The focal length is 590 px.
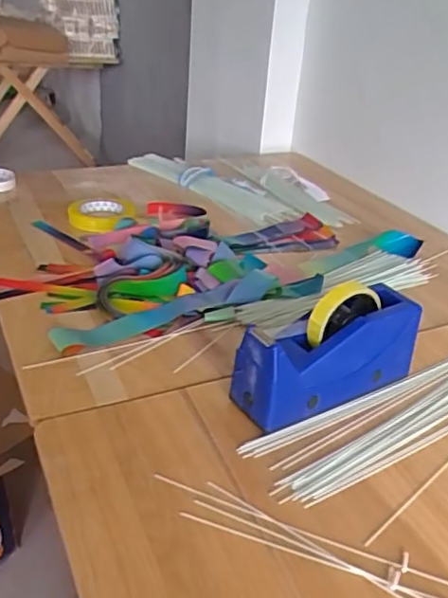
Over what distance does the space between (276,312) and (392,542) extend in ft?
1.18

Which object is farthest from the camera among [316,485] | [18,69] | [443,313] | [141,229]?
[18,69]

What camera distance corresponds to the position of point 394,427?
58.9 cm

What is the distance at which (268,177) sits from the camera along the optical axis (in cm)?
120.7

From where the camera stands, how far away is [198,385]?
0.64 meters

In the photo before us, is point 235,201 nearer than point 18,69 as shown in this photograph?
Yes

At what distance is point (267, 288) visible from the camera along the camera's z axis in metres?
0.81

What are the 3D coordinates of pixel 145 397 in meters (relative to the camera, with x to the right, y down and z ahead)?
(-0.082, 0.103, 0.616)

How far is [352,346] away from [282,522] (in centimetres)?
19.2

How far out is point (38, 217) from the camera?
100.2 cm

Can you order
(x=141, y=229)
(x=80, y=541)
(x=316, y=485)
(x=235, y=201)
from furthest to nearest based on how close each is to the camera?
(x=235, y=201) > (x=141, y=229) > (x=316, y=485) > (x=80, y=541)

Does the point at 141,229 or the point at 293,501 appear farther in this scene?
the point at 141,229

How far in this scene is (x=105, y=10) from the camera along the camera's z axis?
1.92 metres

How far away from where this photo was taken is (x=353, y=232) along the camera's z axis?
3.364ft

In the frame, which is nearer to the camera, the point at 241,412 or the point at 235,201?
the point at 241,412

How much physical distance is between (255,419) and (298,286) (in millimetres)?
285

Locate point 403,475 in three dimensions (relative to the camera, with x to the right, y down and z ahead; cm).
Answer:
(16.5, 16.3, 53.4)

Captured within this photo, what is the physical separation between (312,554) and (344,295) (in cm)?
24.7

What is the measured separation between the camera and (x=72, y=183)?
3.803ft

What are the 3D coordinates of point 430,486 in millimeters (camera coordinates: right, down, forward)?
(186, 169, 520)

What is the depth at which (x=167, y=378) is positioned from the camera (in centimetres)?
64.9

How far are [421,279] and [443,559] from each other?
0.52 meters

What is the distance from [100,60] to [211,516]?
201.4 centimetres
